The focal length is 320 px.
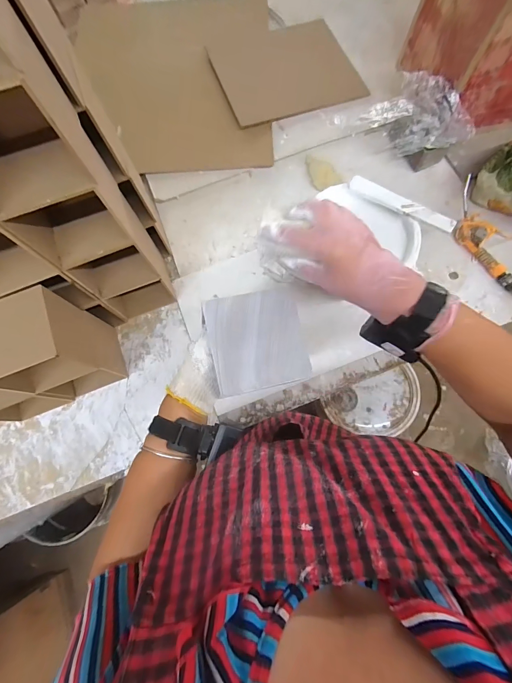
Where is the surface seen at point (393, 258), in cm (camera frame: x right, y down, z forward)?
(13.9, -8.4, 32.3)

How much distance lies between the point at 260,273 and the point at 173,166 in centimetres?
39.1

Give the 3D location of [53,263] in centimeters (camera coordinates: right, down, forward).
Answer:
(-27.0, -10.5, 42.7)

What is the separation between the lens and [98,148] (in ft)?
1.379

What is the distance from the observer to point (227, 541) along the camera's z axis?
0.723ft

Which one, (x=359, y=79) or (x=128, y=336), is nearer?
(x=128, y=336)

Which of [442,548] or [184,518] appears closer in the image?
[442,548]

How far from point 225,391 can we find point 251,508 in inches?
5.24

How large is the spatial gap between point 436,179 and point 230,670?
882mm

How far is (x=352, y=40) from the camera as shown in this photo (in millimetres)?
845

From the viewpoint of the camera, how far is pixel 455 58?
63.3cm

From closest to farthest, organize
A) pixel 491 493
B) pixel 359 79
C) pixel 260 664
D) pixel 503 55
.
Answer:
pixel 260 664 → pixel 491 493 → pixel 503 55 → pixel 359 79

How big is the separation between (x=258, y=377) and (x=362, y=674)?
0.782ft

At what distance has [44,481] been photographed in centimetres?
59.1

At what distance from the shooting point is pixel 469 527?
0.670 ft

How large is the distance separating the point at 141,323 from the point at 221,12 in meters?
0.875

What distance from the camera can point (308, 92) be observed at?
815 millimetres

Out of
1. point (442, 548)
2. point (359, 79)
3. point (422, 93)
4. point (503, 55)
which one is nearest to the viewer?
point (442, 548)

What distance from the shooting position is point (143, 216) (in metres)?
0.573

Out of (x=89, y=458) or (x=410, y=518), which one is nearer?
(x=410, y=518)

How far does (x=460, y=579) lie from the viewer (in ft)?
0.567

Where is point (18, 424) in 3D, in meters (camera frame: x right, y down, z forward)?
(-0.460, 0.161, 0.618)

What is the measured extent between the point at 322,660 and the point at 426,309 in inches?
10.57
